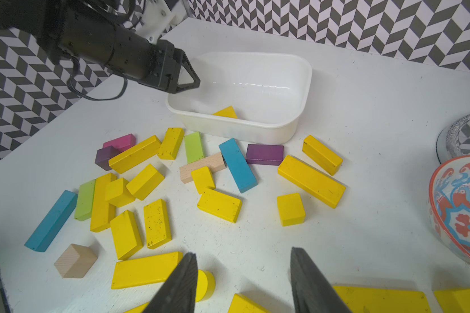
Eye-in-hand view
Prompt: Please work out how wide the long bar is. Roughly is fine.
Response: 3 cm.

Prompt: Please report the distance between the lens and the long bar. Roughly is fine.
Response: 27 cm.

Prompt: How far does the cylinder lie from the point of view of this shot? Roughly is fine.
Response: 22 cm.

